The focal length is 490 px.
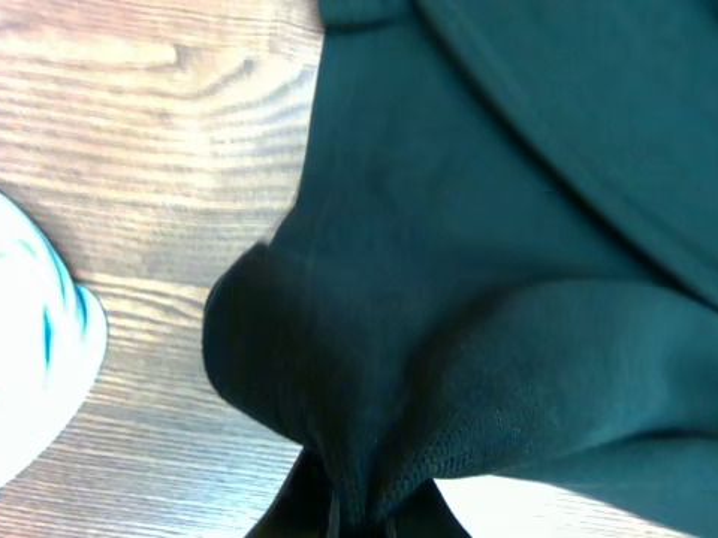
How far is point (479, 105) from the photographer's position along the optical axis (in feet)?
0.83

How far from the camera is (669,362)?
0.827ft

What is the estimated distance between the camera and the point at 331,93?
0.25 metres

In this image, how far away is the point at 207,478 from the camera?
26.8 cm

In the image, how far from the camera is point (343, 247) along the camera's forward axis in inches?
10.13

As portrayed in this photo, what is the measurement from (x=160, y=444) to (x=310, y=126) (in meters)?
0.19

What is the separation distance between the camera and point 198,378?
26.3 centimetres

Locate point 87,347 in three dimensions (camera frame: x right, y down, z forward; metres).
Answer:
(-0.141, 0.041, 0.253)

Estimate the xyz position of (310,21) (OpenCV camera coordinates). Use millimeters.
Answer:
(-25, -128, 251)

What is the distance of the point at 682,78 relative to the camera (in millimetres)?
249

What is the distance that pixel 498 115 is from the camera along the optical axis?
0.826ft

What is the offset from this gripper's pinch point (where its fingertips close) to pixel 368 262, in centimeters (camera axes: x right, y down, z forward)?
(0.5, -3.8, 16.3)

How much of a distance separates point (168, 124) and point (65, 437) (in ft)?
0.58

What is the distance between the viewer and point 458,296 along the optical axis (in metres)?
0.26

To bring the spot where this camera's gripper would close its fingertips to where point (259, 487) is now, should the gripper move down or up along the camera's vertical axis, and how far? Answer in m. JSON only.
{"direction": "down", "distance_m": 0.087}

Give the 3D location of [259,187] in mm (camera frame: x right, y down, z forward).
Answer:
(-52, -43, 256)

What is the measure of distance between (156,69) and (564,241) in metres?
0.23

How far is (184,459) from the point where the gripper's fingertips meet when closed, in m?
0.21

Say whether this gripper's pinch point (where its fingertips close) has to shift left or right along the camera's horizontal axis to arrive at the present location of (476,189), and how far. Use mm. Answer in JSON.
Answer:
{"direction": "right", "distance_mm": 62}

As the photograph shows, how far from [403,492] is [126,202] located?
0.784 feet

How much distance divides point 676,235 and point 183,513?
0.31m

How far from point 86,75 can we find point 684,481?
0.38 m
